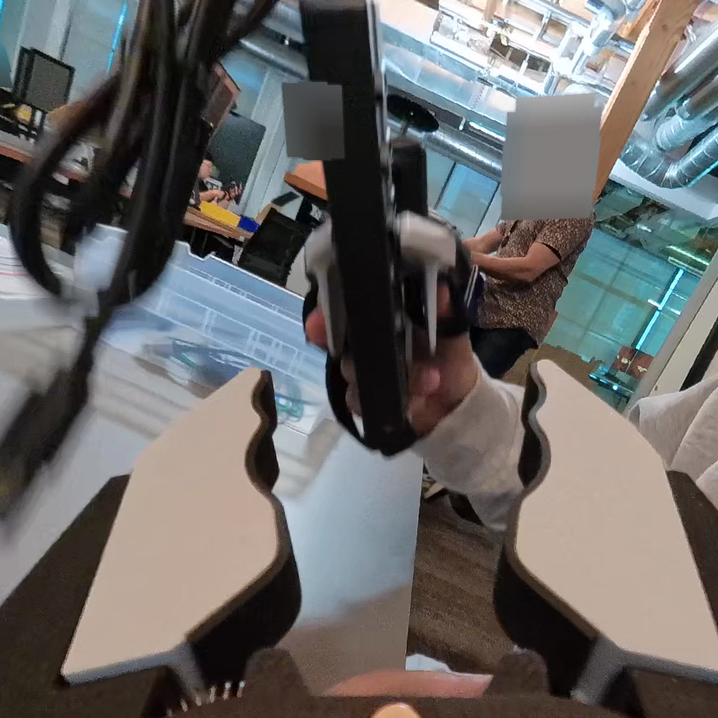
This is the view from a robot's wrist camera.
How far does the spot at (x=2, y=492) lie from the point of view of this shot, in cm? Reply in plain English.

The spot at (x=2, y=492) has a depth from the camera of 15.6 centimetres.

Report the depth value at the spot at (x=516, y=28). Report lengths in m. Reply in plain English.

The spot at (x=516, y=28) sits 4.153 metres from the camera.

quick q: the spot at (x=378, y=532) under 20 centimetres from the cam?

No.

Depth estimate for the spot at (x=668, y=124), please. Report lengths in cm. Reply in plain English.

The spot at (x=668, y=124) has a depth from the camera of 346.2 centimetres.

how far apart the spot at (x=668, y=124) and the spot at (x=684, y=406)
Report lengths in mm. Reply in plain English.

The spot at (x=684, y=406) lies at a distance from the spot at (x=668, y=124) of about 4064 millimetres.

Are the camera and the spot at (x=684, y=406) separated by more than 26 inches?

No.

